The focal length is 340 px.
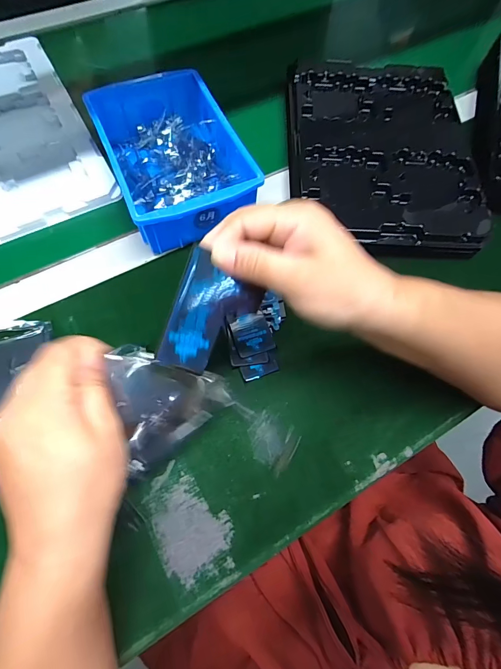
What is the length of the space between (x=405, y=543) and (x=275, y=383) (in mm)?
155

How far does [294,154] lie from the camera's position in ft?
1.390

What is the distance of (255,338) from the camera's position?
0.324m

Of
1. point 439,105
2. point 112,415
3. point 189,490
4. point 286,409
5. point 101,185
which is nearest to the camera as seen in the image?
point 112,415

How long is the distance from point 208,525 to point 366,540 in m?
0.123

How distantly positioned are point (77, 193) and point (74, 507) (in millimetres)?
345

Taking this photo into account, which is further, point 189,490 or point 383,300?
point 189,490

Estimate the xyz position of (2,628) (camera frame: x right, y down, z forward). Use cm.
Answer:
(-12.9, 15.3, 18.0)

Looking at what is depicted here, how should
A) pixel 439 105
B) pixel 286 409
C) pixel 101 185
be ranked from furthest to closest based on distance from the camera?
1. pixel 439 105
2. pixel 101 185
3. pixel 286 409

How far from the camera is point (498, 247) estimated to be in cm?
43.0

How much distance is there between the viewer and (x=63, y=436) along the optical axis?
0.568ft

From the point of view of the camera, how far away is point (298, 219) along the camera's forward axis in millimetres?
195

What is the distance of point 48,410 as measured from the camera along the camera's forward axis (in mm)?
175

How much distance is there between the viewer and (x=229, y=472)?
292 millimetres

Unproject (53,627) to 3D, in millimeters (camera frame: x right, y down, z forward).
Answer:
(-98, 146, 171)

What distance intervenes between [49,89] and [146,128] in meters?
0.157

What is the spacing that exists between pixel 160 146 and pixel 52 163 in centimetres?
12.9

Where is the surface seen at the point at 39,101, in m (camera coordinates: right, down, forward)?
(-0.276, -0.304, 0.450)

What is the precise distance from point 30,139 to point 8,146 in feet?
0.086

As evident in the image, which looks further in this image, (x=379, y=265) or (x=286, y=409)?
(x=286, y=409)

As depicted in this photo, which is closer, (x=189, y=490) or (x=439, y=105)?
(x=189, y=490)

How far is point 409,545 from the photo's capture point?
0.240m

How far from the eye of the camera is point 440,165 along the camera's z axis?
0.422 m
